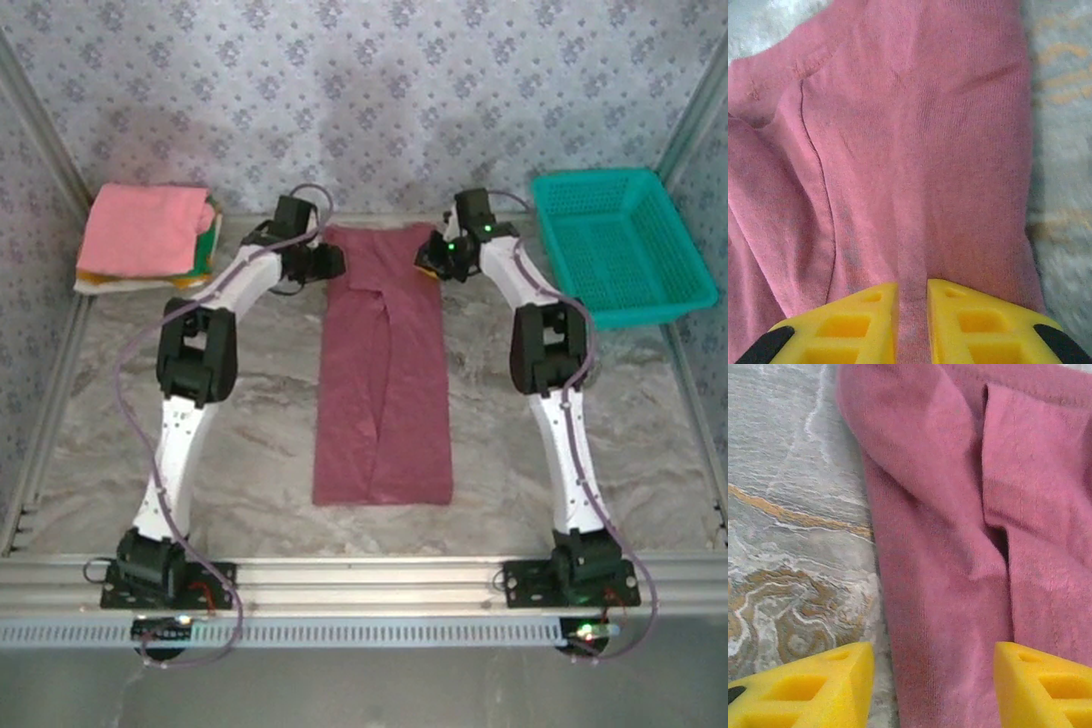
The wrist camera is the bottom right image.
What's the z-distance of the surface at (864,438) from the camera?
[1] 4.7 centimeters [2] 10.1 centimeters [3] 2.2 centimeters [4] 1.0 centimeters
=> 2
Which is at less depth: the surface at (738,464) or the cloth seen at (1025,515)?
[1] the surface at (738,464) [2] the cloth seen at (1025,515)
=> 1
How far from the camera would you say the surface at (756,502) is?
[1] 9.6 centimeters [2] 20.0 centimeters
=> 1
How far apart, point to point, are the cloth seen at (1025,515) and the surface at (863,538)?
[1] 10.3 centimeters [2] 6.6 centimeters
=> 2
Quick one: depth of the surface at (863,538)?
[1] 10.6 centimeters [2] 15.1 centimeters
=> 1
